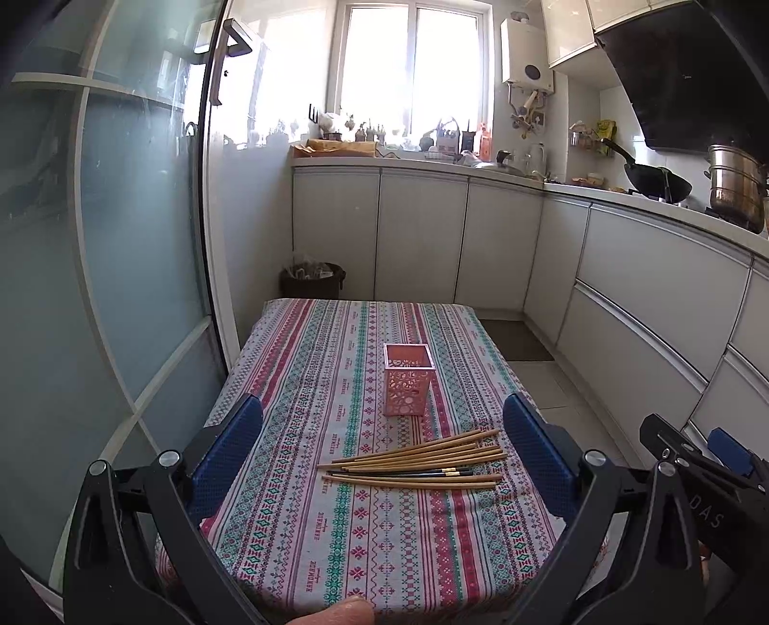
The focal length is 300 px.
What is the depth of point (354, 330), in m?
0.747
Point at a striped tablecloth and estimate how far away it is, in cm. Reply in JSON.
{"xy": [337, 529], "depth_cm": 29.0}
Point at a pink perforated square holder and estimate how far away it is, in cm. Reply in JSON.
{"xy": [407, 385], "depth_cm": 46.7}
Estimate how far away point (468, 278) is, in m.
1.461
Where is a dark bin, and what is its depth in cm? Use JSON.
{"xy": [313, 281], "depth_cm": 116.8}
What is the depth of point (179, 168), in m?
0.337
